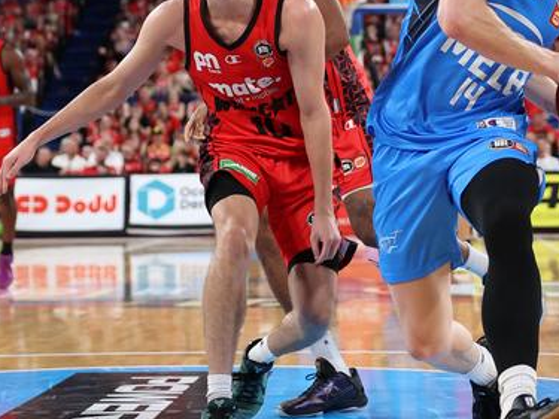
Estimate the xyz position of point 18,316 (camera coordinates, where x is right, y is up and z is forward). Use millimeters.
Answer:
(-1672, -687, 8993)

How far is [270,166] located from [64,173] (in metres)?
12.6

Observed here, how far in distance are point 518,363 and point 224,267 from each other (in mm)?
1477

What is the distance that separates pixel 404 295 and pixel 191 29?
130 cm

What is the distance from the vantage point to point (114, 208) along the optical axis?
56.7 ft

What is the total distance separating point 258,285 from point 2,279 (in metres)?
1.98

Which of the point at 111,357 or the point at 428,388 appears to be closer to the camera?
the point at 428,388

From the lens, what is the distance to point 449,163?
4.03 meters

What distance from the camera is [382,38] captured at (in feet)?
67.3

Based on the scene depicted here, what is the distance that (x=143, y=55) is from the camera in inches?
193

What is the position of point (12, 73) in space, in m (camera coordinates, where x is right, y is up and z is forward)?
(-2.09, 1.06, 10.91)

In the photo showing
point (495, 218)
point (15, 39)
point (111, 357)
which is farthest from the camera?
point (15, 39)

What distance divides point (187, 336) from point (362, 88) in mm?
2238

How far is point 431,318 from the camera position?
4.36 metres

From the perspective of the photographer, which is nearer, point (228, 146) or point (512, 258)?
point (512, 258)

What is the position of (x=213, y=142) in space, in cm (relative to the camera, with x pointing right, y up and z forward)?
(-24, 25, 516)

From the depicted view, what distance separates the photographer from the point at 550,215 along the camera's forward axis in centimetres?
1703

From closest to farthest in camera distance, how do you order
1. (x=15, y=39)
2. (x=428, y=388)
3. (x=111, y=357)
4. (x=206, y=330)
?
(x=206, y=330)
(x=428, y=388)
(x=111, y=357)
(x=15, y=39)

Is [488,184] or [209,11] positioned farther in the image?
[209,11]

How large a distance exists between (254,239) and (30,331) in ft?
11.8

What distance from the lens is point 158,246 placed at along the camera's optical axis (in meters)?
15.6

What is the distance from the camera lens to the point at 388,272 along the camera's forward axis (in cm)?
426

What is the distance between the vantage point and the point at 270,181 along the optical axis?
5.06 metres
